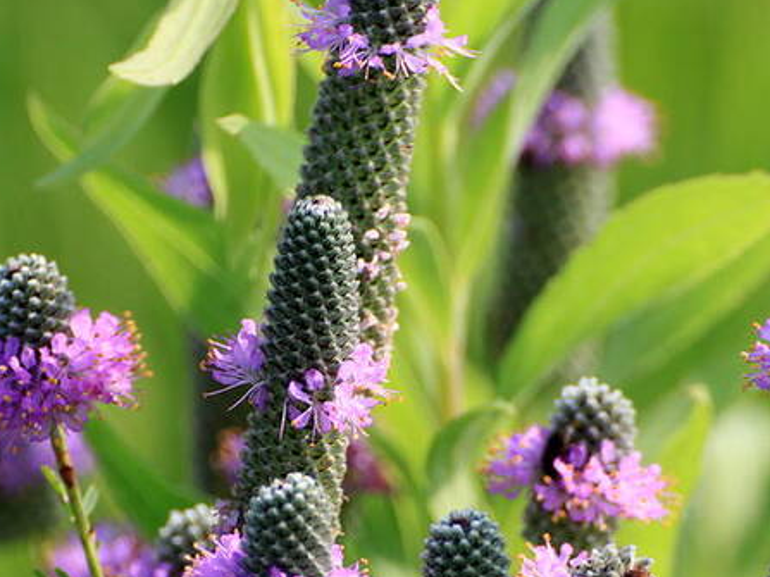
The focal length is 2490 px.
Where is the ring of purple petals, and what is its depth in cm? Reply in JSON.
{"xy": [371, 54], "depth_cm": 26.8}
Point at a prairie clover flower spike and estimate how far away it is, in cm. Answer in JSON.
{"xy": [374, 90], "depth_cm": 27.3}
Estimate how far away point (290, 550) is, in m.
0.255
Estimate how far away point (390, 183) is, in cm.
27.5
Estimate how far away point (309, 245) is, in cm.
25.7
